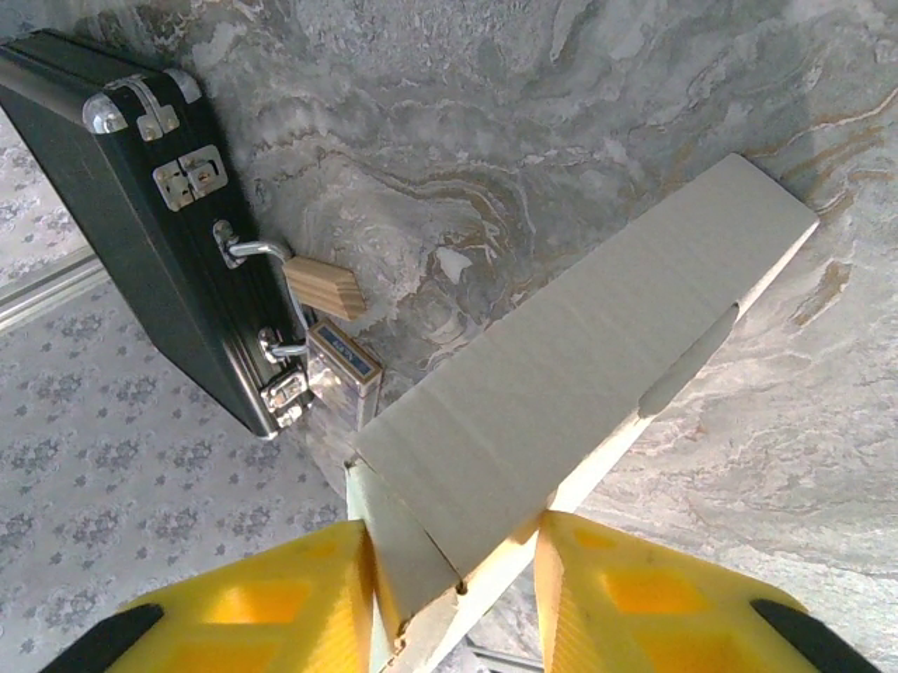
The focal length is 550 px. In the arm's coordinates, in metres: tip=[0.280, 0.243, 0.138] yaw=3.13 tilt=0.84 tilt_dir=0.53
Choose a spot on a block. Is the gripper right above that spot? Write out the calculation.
Block: pixel (323, 286)
Spot straight below the gripper: (457, 544)
Error right in the image ≈ -0.203 m
Error up in the image ≈ -0.130 m, after correcting for the viewing angle (in raw pixels, the point is above the landing spot)
Image right, in the arm's axes = (cos(yaw), sin(yaw)) = (cos(3.13), sin(3.13)) = (-1.000, 0.012)
Image up, in the arm's axes = (-sin(yaw), cos(yaw)) = (-0.012, -1.000)
Move = error right × image right + error up × image up = -0.203 × (-1.000, 0.012) + (-0.130) × (-0.012, -1.000) = (0.205, 0.128) m
New position = tip + move = (0.280, 0.243) + (0.205, 0.128) = (0.485, 0.371) m
Length of the move = √(0.205² + 0.128²) = 0.242 m
Lined up (within 0.02 m)? 0.242 ≥ 0.02, so no
